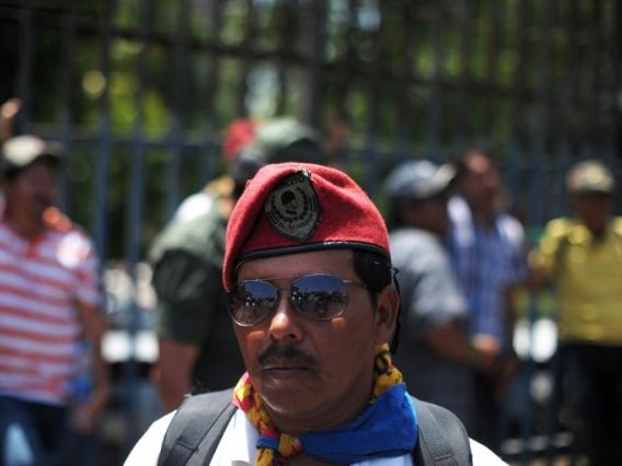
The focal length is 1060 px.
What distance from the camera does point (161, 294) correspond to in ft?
11.8

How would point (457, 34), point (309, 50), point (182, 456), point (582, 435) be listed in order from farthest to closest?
point (457, 34) → point (582, 435) → point (309, 50) → point (182, 456)

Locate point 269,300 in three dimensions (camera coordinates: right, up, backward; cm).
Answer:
(-8, -13, -199)

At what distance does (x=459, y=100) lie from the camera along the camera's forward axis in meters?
6.27

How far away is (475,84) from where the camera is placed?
6.42 metres

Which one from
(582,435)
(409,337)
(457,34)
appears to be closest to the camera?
(409,337)

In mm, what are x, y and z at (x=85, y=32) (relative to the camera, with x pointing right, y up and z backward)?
(-1032, 921, -4835)

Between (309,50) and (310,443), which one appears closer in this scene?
(310,443)

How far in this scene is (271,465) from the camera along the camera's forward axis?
6.43 ft

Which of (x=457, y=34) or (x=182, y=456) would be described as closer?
(x=182, y=456)

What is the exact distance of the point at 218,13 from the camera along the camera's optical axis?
16.7 feet

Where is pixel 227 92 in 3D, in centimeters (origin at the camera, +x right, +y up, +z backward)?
(-94, 158, -1190)

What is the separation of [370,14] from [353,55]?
0.92 feet

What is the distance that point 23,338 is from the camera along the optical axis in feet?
14.3

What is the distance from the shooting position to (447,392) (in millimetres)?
4386

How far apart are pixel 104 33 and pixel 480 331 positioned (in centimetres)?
261

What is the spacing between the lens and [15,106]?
4.50 m

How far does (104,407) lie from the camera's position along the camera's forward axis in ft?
15.5

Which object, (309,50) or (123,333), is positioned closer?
(309,50)

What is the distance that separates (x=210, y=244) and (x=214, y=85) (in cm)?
170

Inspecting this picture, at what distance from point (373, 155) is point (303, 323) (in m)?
3.82

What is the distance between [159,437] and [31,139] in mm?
2660

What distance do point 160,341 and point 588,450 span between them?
3.67 m
